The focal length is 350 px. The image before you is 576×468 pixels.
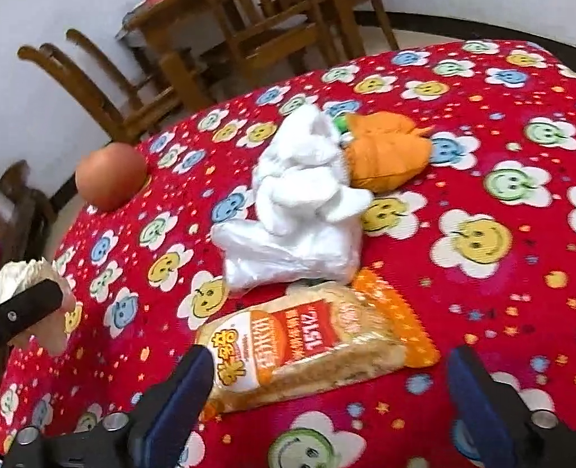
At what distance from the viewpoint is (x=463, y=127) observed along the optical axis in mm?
201

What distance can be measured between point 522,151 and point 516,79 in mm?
104

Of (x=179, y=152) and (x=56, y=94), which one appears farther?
(x=56, y=94)

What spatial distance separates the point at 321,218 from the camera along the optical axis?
14.8 centimetres

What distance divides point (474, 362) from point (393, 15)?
2301 mm

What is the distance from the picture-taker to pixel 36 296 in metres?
0.154

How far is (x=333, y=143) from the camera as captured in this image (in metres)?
0.170

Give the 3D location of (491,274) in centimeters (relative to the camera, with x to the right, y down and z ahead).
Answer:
(8.7, 1.7, 13.0)

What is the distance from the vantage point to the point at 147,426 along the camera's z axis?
68 millimetres

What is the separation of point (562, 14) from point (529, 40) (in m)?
0.247

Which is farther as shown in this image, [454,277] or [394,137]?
[394,137]

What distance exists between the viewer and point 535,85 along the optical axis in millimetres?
204

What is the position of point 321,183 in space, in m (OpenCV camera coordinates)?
(0.015, -0.023, 0.154)

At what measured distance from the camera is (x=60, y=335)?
0.172 meters

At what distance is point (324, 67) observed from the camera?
178.1 cm

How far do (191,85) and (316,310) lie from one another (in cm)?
116.0

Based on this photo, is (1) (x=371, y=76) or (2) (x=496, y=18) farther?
(2) (x=496, y=18)

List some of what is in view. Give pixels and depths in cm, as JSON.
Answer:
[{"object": "orange carrot-shaped toy", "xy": [383, 149], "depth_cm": 17.9}, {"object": "orange snack wrapper", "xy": [314, 343], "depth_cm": 12.4}]
